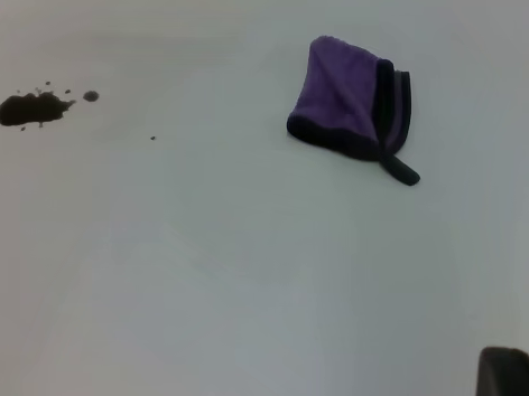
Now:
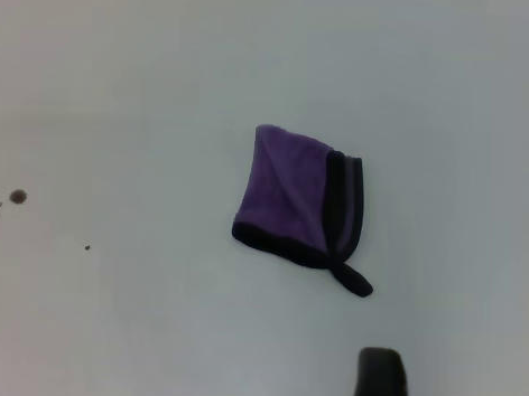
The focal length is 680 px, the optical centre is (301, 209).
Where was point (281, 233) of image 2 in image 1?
[334, 126]
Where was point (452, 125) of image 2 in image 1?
[494, 50]
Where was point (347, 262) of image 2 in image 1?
[396, 155]
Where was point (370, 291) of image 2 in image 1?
[417, 180]
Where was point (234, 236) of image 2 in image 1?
[289, 131]
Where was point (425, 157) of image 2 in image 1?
[469, 74]
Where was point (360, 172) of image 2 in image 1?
[407, 83]
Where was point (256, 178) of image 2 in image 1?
[309, 82]
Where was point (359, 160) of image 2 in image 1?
[406, 73]
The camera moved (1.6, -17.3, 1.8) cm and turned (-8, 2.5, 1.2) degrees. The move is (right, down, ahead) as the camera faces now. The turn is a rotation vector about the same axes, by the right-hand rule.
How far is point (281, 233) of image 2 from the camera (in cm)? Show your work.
Same point in image 1: (334, 126)
Lens distortion: small
With the camera's turn undone = (334, 126) rotated by (8, -2.5, -1.2) degrees = (302, 27)
Disparity in y = 27 - 233 = -206 px
Pixels from centre = 27 - 209 = -182 px
Depth = (focal length * move down - pixels from centre * move ahead) / disparity = (680 * (-17.3) - (-182) * 1.8) / (-206) = (-11764 - (-327.6)) / (-206) = -11436.4 / (-206) = 55.5 cm
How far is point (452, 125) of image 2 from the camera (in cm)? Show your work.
Same point in image 1: (494, 50)
Lens distortion: small
With the camera's turn undone = (494, 50) rotated by (8, -2.5, -1.2) degrees = (466, -56)
Disparity in y = -56 - 125 = -181 px
Pixels from centre = -56 - 209 = -265 px
Depth = (focal length * move down - pixels from centre * move ahead) / disparity = (680 * (-17.3) - (-265) * 1.8) / (-181) = (-11764 - (-477)) / (-181) = -11287 / (-181) = 62.4 cm
